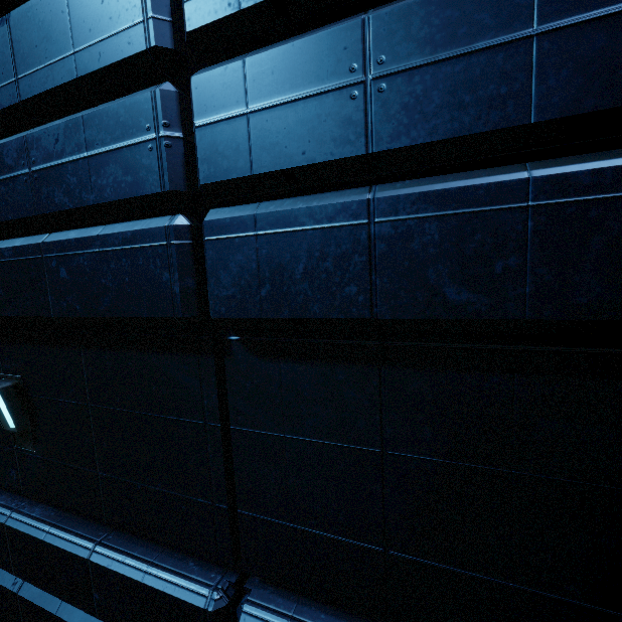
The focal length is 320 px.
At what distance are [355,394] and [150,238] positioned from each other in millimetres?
1899

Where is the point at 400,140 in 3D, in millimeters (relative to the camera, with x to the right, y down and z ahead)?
(472, -902, 1705)

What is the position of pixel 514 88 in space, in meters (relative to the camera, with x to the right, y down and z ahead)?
(0.95, -1.03, 1.50)

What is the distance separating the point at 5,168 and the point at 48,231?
0.61 meters

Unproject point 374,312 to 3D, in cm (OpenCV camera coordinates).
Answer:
(37, 1, 187)

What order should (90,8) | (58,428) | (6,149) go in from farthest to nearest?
(58,428) > (6,149) > (90,8)

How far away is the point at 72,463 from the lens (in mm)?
3541

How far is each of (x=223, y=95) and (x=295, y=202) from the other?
32.9 inches

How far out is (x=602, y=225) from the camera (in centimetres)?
144

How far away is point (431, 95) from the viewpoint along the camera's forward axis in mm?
1624

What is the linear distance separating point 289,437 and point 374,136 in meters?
2.10

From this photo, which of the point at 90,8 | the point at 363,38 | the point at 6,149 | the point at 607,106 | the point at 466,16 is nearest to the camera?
the point at 607,106

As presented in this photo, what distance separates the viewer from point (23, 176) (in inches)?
114

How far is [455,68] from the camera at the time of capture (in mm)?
1573

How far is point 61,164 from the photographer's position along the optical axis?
2.68 meters

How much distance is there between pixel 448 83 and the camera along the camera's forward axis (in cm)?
159

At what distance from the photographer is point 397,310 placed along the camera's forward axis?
1825 millimetres

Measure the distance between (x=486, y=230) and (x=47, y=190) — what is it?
343 cm

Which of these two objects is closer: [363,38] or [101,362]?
[363,38]

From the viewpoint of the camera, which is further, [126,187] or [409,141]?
[126,187]

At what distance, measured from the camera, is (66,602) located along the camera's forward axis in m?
3.74

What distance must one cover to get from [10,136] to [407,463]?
4.68 metres

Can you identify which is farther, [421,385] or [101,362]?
[101,362]
